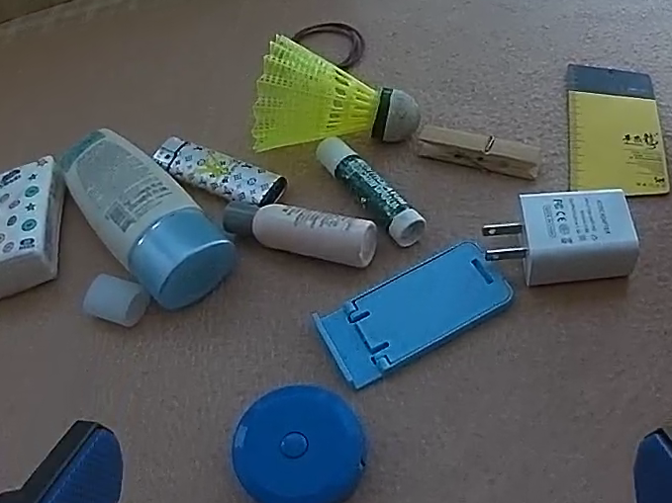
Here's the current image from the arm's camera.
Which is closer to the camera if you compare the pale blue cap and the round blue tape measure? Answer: The round blue tape measure.
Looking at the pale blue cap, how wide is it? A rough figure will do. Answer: 4 cm.
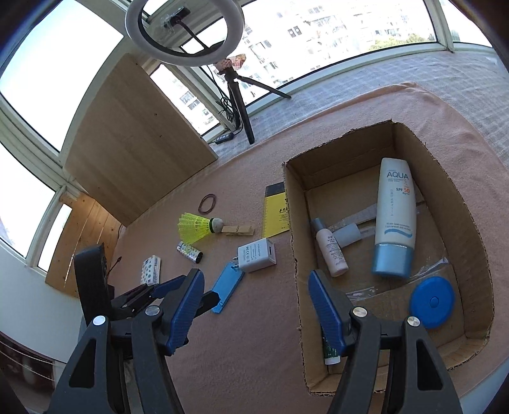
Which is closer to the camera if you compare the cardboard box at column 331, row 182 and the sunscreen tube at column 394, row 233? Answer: The sunscreen tube.
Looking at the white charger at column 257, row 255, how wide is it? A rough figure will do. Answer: 4 cm.
